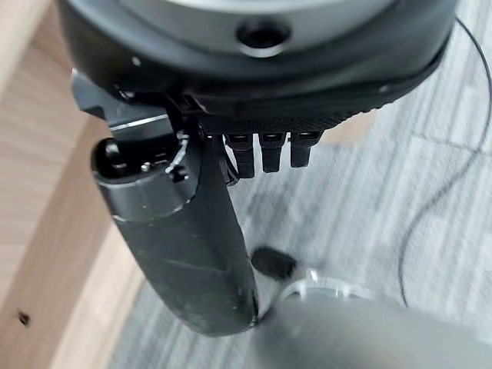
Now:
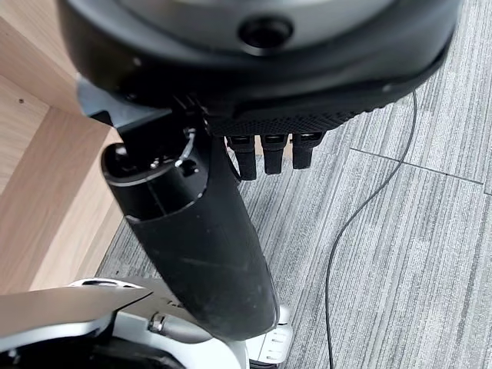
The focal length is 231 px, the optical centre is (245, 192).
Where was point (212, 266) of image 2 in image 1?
on the gripper
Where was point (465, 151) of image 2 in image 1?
out of view
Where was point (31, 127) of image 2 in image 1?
[80, 116]
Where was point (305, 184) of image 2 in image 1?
[362, 173]
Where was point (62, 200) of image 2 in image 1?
hidden
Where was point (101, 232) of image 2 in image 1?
hidden
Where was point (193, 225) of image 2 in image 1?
on the gripper
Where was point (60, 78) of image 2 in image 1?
hidden
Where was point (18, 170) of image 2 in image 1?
[69, 159]
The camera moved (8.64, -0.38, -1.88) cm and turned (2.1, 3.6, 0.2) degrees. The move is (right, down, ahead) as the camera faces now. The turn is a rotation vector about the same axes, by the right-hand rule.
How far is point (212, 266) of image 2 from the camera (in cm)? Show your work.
Match in image 1: it moves with the camera, so can't triangulate
Depth: about 8.5 cm
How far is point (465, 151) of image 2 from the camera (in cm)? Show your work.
Match in image 1: out of view, so can't triangulate
Depth: about 55.0 cm
